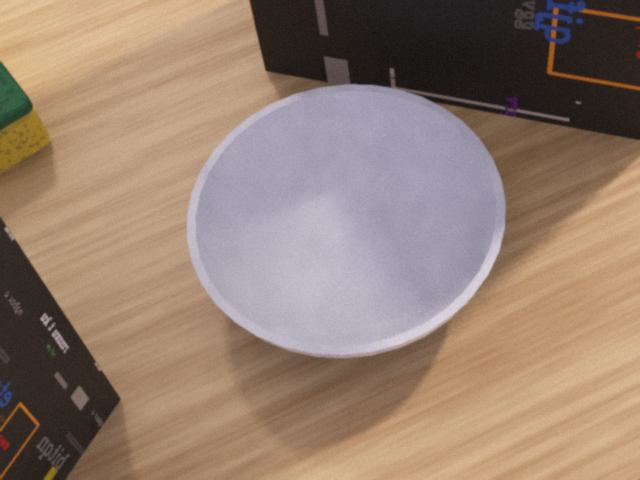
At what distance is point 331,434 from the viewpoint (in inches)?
14.30

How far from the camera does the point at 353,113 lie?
15.86 inches

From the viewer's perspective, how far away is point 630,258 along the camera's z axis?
38.5cm

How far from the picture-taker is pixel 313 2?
0.40 metres

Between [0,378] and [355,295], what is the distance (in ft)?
0.42

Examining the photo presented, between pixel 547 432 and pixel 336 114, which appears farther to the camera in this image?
pixel 336 114

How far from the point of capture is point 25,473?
1.115 ft

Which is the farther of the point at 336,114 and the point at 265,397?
the point at 336,114

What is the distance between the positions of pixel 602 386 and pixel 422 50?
13.6 centimetres

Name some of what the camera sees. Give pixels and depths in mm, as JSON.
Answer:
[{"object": "bowl", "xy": [346, 220], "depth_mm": 401}]

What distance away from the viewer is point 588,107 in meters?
0.40

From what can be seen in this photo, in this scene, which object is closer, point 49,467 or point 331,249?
point 49,467

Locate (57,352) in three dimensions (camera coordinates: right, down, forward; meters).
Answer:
(-0.078, 0.033, 0.329)

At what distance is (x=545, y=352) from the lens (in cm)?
37.0

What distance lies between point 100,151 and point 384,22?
12.3cm

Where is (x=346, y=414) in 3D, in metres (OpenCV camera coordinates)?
(0.009, 0.058, 0.366)

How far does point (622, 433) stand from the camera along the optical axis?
0.35 metres

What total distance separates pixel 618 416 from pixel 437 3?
0.494 ft
